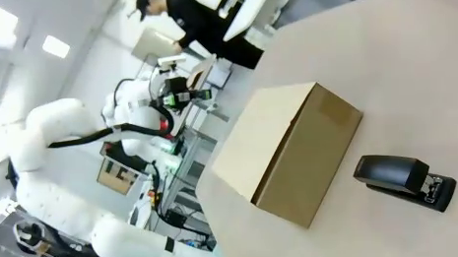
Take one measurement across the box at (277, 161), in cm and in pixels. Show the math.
True size ≈ 17.7 cm
Edge pixels: (256, 205), (316, 84)
Apparent size = √((316 - 256)² + (205 - 84)²) = 135 px
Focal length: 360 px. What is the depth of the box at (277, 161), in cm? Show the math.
Depth = focal length · true size / apparent size = 360 · 17.7 / 135 = 47.2 cm
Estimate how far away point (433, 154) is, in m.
0.341
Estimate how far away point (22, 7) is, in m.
2.451
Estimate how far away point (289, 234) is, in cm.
53.7
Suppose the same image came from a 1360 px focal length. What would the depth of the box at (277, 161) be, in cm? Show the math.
Depth = focal length · true size / apparent size = 1360 · 17.7 / 135 = 178.3 cm
